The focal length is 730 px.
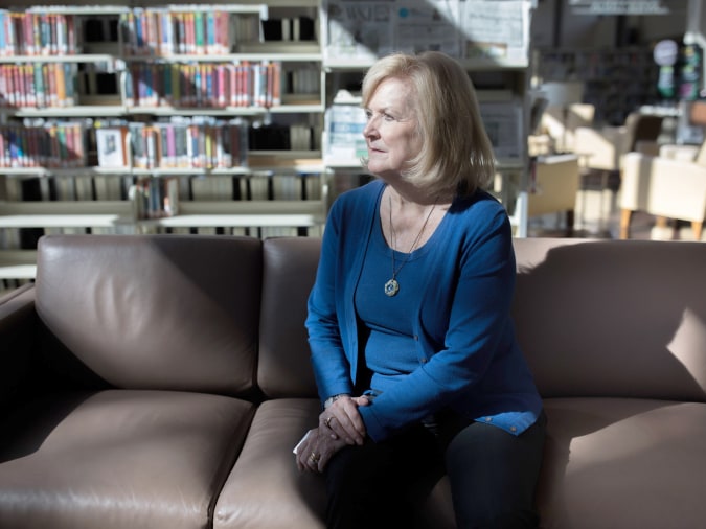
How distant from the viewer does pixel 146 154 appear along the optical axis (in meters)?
4.10

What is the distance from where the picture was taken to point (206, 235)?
2.19 metres

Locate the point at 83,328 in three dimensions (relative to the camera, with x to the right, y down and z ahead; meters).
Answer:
(-0.77, 0.18, 2.08)

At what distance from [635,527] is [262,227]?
324cm

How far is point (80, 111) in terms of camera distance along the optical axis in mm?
4133

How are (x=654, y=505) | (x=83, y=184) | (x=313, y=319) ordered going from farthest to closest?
(x=83, y=184), (x=313, y=319), (x=654, y=505)

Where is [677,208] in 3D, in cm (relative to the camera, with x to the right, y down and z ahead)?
(256, -44, 568)

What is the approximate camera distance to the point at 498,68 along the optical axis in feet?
12.5

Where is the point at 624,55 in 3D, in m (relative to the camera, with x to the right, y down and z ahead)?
(5.06, -3.89, 13.45)

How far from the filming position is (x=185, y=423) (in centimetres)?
185

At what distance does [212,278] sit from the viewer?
2.09 metres

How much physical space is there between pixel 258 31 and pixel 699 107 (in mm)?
7391

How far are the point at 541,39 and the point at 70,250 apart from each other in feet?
53.6

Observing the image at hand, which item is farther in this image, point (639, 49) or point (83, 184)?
point (639, 49)

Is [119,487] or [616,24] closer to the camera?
[119,487]

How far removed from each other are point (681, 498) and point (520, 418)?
357 millimetres

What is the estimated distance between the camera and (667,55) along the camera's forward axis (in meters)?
11.9

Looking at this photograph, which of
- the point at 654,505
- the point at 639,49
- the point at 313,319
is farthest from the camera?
the point at 639,49

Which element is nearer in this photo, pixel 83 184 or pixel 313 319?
pixel 313 319

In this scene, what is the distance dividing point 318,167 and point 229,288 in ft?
6.83

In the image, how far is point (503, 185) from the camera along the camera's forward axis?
418cm

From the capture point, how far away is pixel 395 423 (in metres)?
1.55

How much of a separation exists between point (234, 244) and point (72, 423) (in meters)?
0.65
